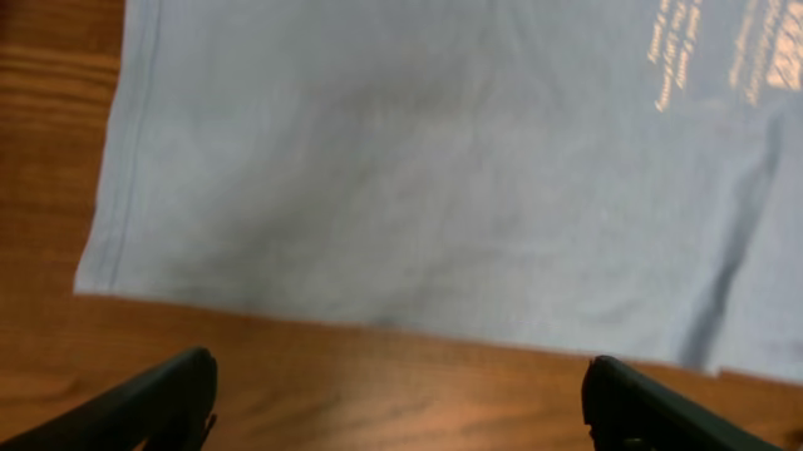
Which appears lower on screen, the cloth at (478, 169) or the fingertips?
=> The fingertips are lower in the shot.
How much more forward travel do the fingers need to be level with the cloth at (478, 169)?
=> That'd be 12.8 centimeters.
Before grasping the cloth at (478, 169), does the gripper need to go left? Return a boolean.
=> false
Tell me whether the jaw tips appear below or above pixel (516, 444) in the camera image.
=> In the camera image, the jaw tips are above pixel (516, 444).
